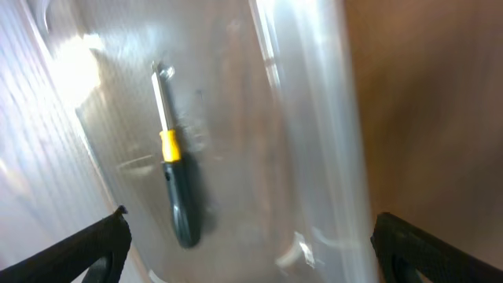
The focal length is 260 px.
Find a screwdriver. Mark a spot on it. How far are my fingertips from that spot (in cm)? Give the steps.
Where the fingertips would meet: at (248, 234), depth ≈ 9.5 cm
Screwdriver: at (185, 220), depth ≈ 21.3 cm
Forward = object depth - fingertip depth = 21.3 - 9.5 = 11.8 cm
Right of the fingertips ≈ -5.3 cm
Down from the fingertips ≈ 3.2 cm
Distance = √(forward² + right² + down²) = √(11.8² + (-5.3)² + 3.2²) = 13.3 cm
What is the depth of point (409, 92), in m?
0.216
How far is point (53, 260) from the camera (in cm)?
6.3
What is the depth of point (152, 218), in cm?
22.8
